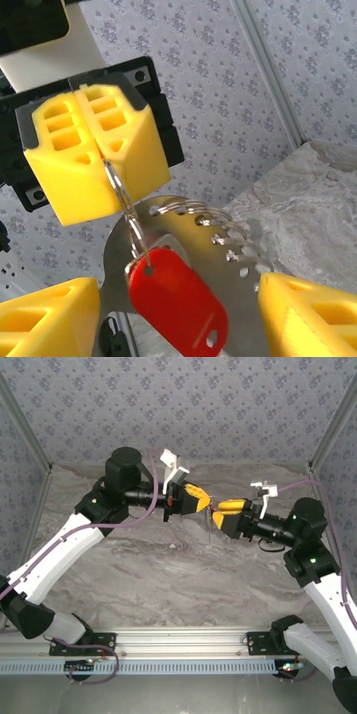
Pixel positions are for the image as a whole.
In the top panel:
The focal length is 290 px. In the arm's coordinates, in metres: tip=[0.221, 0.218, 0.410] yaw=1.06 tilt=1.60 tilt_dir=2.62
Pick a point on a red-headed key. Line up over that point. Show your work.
Red-headed key: pixel (178, 301)
Going straight down, the gripper lands at: (178, 288)
Offset right in the image ≈ -0.001 m
Offset up in the image ≈ -0.002 m
Image right, in the arm's axes = (cos(yaw), sin(yaw)) = (cos(1.06), sin(1.06)) = (0.489, 0.872)
Image up, in the arm's axes = (-sin(yaw), cos(yaw)) = (-0.872, 0.489)
Move = offset right × image right + offset up × image up = -0.001 × (0.489, 0.872) + (-0.002) × (-0.872, 0.489) = (0.001, -0.002) m
Goal = tip + move = (0.221, 0.218) + (0.001, -0.002) = (0.222, 0.216) m
Length of the move = √(0.001² + (-0.002)²) = 0.002 m
Lined up to begin with (within 0.02 m)? 0.002 < 0.02, so yes
